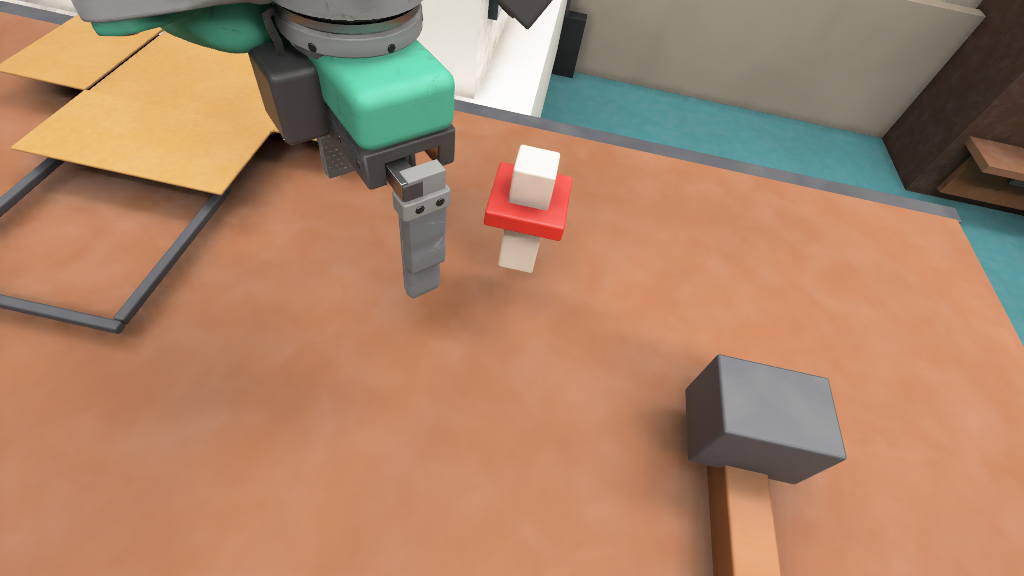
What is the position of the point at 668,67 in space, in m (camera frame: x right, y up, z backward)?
(0.698, 0.984, -2.231)

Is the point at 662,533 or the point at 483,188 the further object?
the point at 483,188

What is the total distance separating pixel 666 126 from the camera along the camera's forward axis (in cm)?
215.3

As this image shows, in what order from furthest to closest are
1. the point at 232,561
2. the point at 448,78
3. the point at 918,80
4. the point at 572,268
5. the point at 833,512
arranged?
the point at 918,80, the point at 572,268, the point at 833,512, the point at 232,561, the point at 448,78

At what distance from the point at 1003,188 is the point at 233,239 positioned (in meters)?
2.681

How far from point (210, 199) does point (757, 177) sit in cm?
55.9

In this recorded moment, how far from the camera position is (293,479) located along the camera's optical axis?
32.0cm

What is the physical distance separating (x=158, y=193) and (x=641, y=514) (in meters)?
0.480

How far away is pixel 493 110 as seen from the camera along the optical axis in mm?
584

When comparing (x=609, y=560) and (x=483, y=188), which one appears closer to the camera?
(x=609, y=560)

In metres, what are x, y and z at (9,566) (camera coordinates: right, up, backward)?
(-0.277, -0.154, -0.276)

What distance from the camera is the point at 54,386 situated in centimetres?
33.6

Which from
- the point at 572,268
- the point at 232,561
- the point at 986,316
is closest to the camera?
the point at 232,561

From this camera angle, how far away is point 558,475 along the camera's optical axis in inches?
13.49

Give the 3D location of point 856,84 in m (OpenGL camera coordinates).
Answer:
(1.479, 0.873, -2.146)

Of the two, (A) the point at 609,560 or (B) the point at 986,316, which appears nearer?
(A) the point at 609,560

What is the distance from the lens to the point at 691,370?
406mm

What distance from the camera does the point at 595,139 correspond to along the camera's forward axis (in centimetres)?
57.5

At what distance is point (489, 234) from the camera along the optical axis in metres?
0.467

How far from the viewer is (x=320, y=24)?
0.653 feet

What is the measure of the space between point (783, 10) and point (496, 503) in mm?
2330

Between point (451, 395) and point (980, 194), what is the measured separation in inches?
100.86

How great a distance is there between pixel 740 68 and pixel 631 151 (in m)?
1.993
